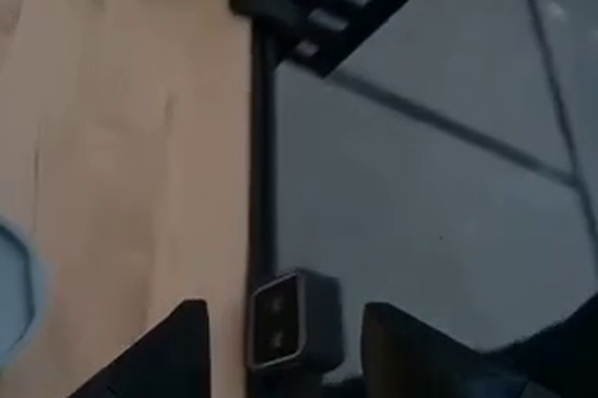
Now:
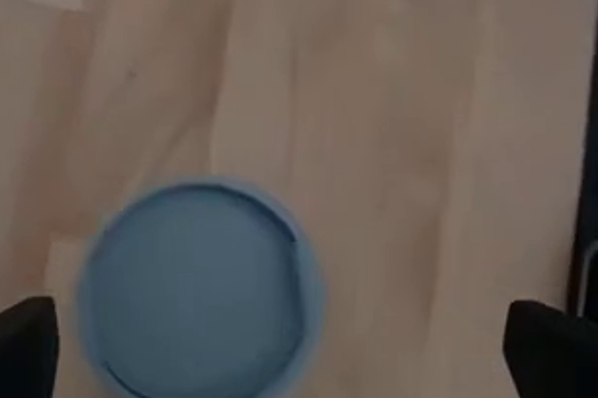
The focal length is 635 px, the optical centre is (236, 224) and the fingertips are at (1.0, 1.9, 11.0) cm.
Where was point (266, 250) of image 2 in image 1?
[8, 263]
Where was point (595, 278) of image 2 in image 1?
[257, 312]
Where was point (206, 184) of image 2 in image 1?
out of view
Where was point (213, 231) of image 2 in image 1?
out of view
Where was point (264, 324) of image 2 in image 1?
[5, 313]
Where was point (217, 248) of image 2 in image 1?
out of view
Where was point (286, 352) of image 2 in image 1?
[22, 329]
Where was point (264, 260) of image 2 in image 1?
[6, 270]
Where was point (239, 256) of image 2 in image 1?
out of view
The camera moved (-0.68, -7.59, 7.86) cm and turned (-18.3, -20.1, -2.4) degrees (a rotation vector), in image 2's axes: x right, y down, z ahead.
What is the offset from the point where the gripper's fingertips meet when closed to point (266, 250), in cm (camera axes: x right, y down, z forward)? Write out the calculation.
Same point in image 1: (8, 263)
Lens distortion: small
With the camera's turn undone = (8, 263) rotated by (18.3, 20.1, 2.4) degrees = (241, 53)
Shift in y = 53 − 250 = -197 px
Pixels from centre = 53 − 224 = -171 px
Depth = (focal length × move down − pixels from centre × move ahead) / shift = (635 × (-7.59) − (-171) × 7.86) / (-197) = (-4819.65 − (-1344.06)) / (-197) = -3475.59 / (-197) = 17.6 cm
Right of the camera = (x − centre x) × depth / focal length = (266 − 236) × 17.6 / 635 = 0.8 cm
Down from the camera = (y − centre y) × depth / focal length = (250 − 224) × 17.6 / 635 = 0.7 cm
Offset = (right, down, depth) − fingertips = (0.8, 0.7, 17.6) − (1.0, 1.9, 11.0) = (-0.2, -1.2, 6.6) cm
Between the fingers? no
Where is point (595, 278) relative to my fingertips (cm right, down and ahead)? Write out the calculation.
Same point in image 1: (257, 312)
Lens distortion: small
With the camera's turn undone = (257, 312) rotated by (18.3, 20.1, 2.4) degrees = (496, 110)
Shift in y = 110 − 278 = -168 px
Pixels from centre = 110 − 224 = -114 px
Depth = (focal length × move down − pixels from centre × move ahead) / shift = (635 × (-7.59) − (-114) × 7.86) / (-168) = (-4819.65 − (-896.04)) / (-168) = -3923.61 / (-168) = 23.4 cm
Right of the camera = (x − centre x) × depth / focal length = (595 − 236) × 23.4 / 635 = 13.2 cm
Down from the camera = (y − centre y) × depth / focal length = (278 − 224) × 23.4 / 635 = 2.0 cm
Offset = (right, down, depth) − fingertips = (13.2, 2.0, 23.4) − (1.0, 1.9, 11.0) = (12.2, 0.1, 12.4) cm
Between the fingers? no
